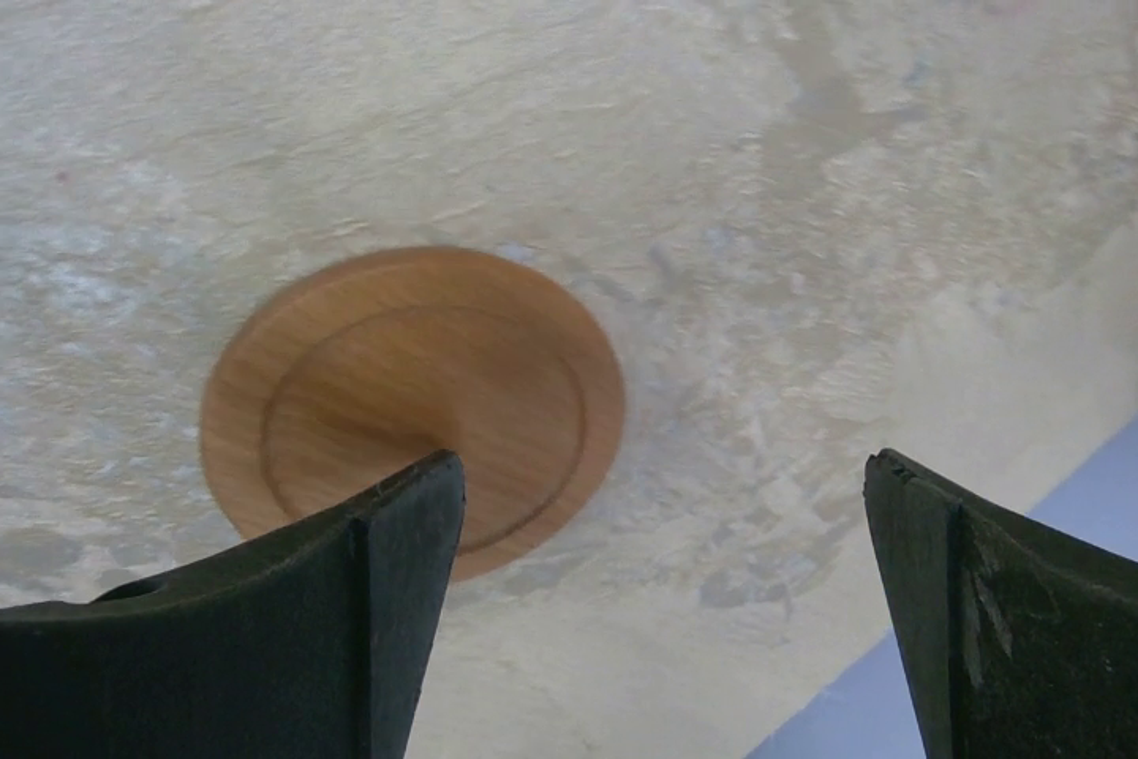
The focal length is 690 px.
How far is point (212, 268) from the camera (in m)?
0.125
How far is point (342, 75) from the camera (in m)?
0.117
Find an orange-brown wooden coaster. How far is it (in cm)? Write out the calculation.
Location: (422, 351)
Edge pixels: (216, 366), (616, 443)
Size in the image = √((616 - 216)² + (443 - 366)²) = 407 px
True size ≈ 9.0 cm
Depth = focal length · true size / size in the image = 690 · 9.0 / 407 = 15.3 cm
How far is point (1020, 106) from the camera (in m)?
0.178
